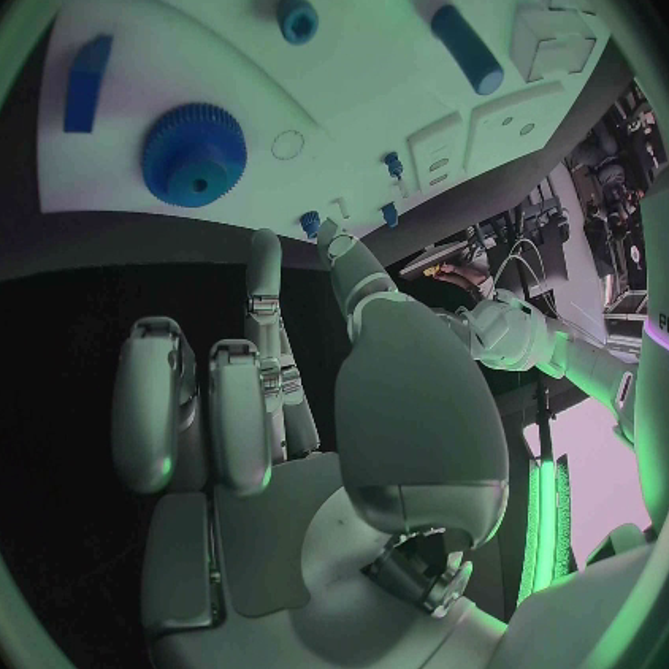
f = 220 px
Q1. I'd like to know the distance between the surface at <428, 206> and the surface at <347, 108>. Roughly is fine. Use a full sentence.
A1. In the real scene, the surface at <428, 206> and the surface at <347, 108> are separated by 28 cm, point to point.

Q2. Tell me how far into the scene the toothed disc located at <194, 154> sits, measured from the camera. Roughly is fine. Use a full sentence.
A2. From where the picture was taken, the toothed disc located at <194, 154> is about 8 cm away.

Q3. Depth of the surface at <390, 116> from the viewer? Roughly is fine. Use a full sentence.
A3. Measured from the camera, the surface at <390, 116> is 12 cm away.

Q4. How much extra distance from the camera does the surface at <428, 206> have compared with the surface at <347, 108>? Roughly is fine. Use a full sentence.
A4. With the surface at <347, 108> set to zero depth, the surface at <428, 206> sits at 22 cm.

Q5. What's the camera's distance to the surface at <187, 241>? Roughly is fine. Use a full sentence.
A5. In this image, the depth of the surface at <187, 241> is roughly 17 cm.

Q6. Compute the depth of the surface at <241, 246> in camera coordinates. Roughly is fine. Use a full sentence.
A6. Relative to the camera, the surface at <241, 246> sits at a depth of 24 cm.

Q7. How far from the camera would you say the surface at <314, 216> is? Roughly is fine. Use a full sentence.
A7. The camera is separated from the surface at <314, 216> by 22 cm.

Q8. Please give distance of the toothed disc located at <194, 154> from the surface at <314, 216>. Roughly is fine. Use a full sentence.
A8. Between the toothed disc located at <194, 154> and the surface at <314, 216>, the distance is 15 cm.

